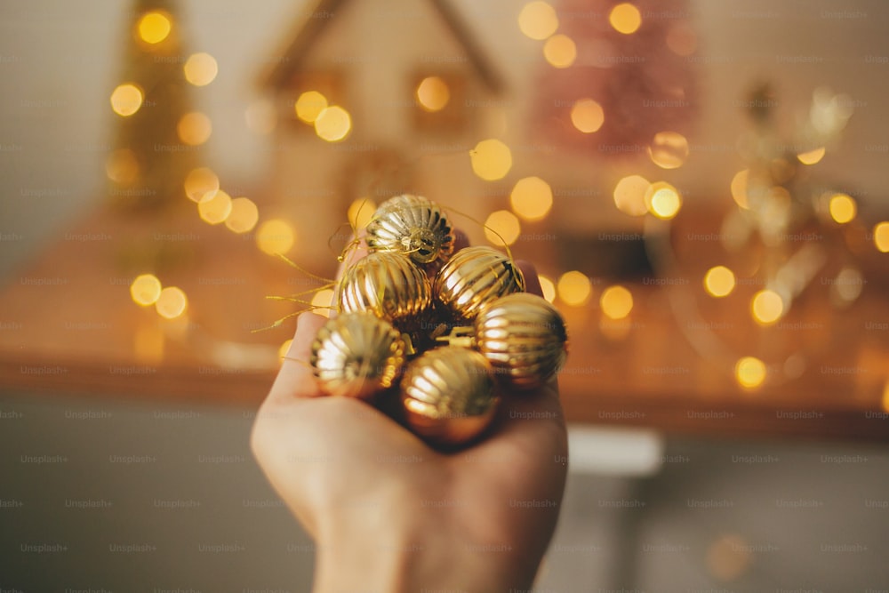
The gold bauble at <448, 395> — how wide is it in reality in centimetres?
3

